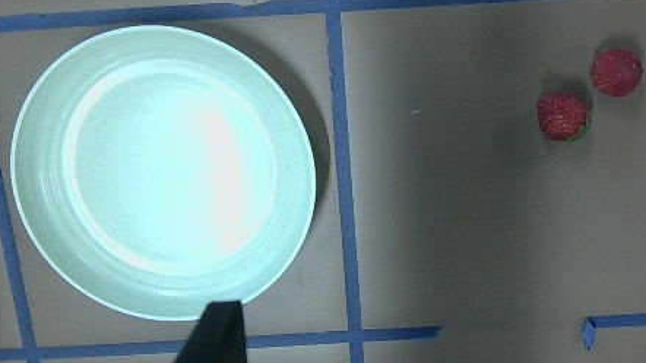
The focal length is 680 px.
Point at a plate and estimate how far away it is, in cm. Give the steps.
Position in the image: (164, 173)
Edge pixels: (22, 217), (303, 125)
Apparent size = √((303 − 22)² + (217 − 125)²) = 296 px
Actual size ≈ 19.8 cm
Depth = focal length × actual size / apparent size = 680 × 19.8 / 296 = 45.5 cm
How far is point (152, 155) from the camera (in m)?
0.463
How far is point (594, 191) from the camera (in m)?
0.477
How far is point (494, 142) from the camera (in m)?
0.468
